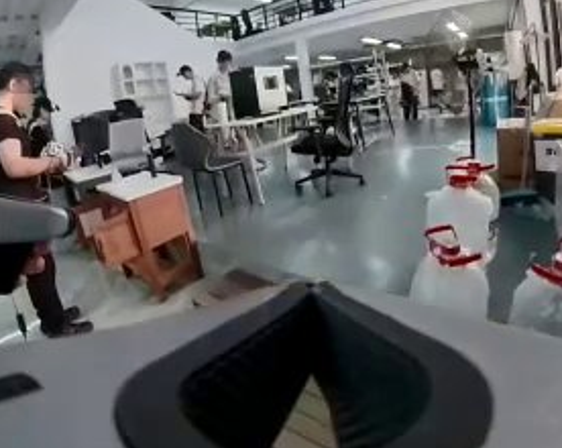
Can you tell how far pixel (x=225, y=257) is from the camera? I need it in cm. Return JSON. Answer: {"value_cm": 215.0}
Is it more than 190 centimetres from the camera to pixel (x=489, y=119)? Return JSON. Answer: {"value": true}
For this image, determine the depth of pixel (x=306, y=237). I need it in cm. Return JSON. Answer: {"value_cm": 215.0}
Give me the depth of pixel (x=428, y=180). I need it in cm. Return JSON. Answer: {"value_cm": 273.4}
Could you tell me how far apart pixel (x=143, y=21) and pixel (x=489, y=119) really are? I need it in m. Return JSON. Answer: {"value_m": 6.773}
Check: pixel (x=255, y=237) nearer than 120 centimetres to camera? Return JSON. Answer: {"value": false}
